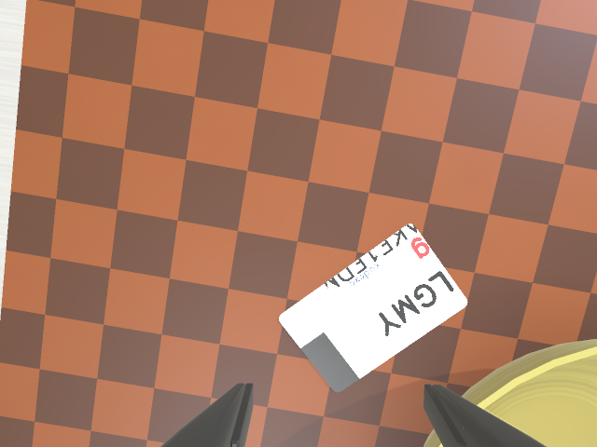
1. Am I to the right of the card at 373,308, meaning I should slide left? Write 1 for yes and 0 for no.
0
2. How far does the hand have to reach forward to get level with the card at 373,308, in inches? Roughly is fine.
4
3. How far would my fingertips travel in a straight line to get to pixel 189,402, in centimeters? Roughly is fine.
13
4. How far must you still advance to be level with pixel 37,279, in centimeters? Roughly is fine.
9
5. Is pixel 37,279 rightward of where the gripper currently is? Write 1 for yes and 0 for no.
0
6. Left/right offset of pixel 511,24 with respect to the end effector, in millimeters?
right 89
